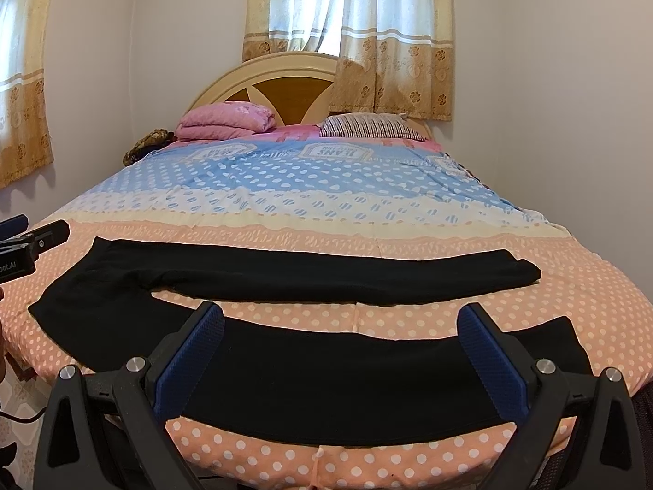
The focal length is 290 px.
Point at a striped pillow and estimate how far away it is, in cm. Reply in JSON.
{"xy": [352, 124], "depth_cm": 157.7}
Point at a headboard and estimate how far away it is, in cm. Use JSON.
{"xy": [293, 84], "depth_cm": 174.8}
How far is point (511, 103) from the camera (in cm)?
165.2
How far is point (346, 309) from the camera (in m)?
0.355
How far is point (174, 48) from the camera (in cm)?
160.3
